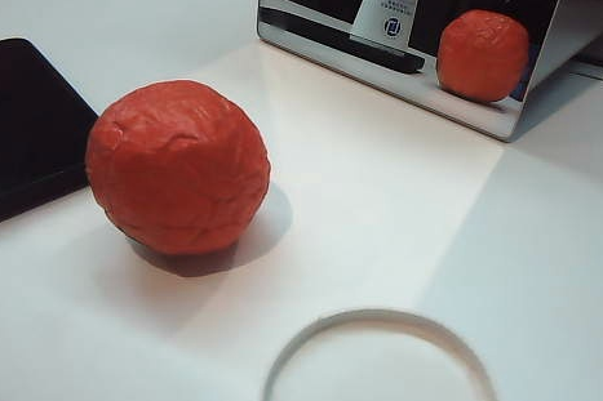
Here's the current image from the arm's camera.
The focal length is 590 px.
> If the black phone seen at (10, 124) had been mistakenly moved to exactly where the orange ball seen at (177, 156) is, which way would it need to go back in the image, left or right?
left
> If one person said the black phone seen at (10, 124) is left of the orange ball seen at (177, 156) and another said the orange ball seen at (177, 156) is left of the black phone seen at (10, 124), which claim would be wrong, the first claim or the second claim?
the second claim
